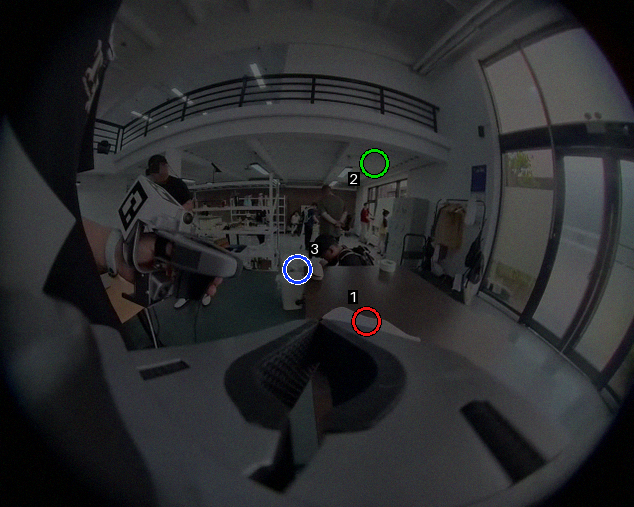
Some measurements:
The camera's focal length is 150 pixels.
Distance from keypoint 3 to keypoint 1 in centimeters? 273 centimeters
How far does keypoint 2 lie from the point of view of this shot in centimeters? 412 centimeters
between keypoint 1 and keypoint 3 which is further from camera Keypoint 3
